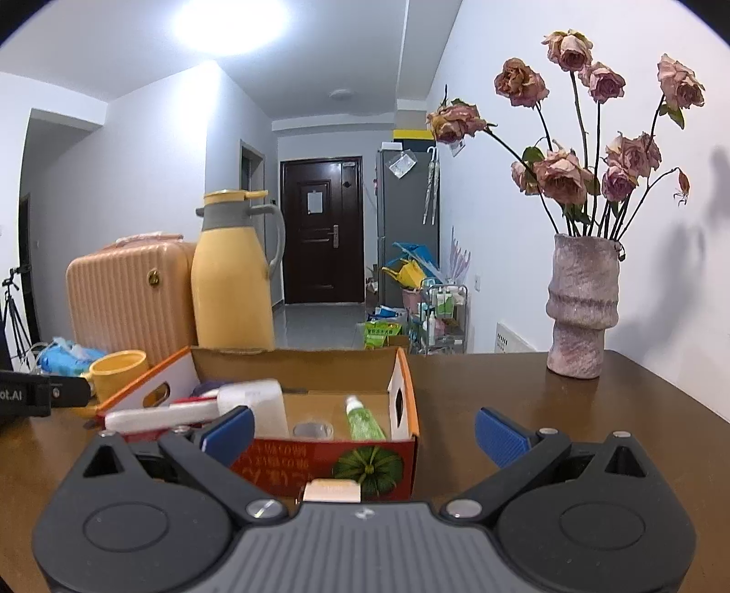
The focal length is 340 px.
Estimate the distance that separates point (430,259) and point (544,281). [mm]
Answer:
I get 1675 millimeters.
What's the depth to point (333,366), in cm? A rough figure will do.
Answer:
48 centimeters.
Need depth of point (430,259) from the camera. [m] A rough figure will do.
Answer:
Estimated at 2.67 meters.
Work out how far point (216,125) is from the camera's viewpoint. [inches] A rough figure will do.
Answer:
97 inches from the camera.
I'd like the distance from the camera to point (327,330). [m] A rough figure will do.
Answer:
About 3.68 meters from the camera.
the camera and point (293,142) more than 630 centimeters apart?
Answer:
nope
